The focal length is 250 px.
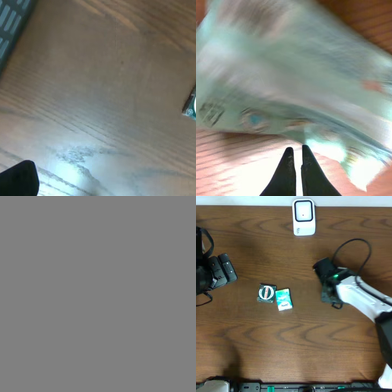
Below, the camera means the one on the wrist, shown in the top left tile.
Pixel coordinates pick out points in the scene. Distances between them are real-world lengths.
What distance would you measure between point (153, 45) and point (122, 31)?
2.06 inches

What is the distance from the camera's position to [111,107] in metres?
0.391

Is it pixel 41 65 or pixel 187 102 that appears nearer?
pixel 187 102

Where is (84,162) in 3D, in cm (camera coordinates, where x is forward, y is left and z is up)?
(39.8, 1.8, -9.9)

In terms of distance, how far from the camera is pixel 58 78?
399mm

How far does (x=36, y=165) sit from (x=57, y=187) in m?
0.047

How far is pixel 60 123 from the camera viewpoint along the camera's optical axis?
401 millimetres

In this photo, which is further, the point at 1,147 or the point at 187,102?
the point at 1,147

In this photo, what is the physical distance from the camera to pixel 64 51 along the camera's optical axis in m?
0.397

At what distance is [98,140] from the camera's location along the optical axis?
39.4 cm

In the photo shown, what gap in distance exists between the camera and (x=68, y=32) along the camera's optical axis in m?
0.396

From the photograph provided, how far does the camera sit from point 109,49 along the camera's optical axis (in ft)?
1.276

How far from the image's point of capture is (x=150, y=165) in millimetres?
386

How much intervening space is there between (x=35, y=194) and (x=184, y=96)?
1.038 ft

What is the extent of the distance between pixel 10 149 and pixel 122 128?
170 mm

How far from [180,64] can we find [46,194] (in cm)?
28.8

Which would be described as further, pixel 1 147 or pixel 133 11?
pixel 1 147

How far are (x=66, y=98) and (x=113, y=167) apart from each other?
0.129m

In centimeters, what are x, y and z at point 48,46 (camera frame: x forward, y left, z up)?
(40.0, 7.3, 8.0)

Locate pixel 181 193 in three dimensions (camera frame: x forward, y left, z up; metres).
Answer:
(0.381, -0.132, -0.153)

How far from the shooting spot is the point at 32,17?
1.318 feet
